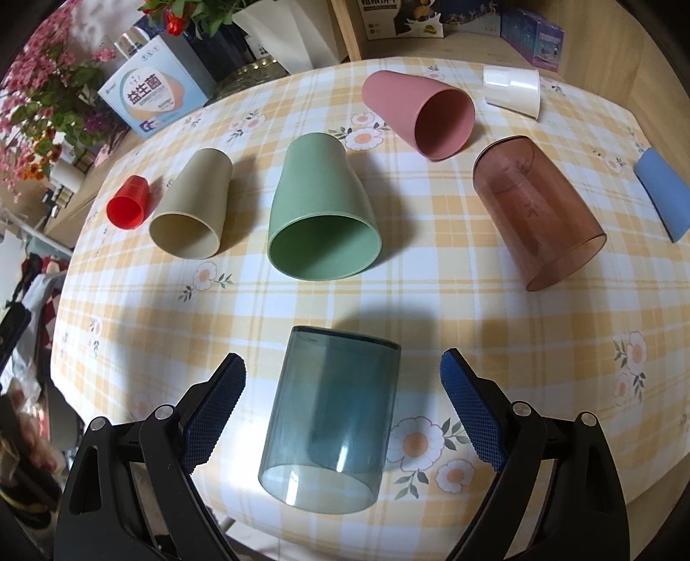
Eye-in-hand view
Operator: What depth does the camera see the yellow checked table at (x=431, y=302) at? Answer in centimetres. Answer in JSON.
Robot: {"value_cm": 17.7}
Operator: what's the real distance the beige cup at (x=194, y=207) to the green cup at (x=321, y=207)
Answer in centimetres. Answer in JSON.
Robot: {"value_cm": 12.4}
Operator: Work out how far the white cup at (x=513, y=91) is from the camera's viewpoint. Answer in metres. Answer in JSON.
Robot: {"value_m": 0.184}
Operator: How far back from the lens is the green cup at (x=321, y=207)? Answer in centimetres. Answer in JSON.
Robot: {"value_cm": 13.8}
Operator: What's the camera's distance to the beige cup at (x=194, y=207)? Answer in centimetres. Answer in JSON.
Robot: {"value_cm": 19.0}
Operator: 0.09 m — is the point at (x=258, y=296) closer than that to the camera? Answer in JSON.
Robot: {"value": false}
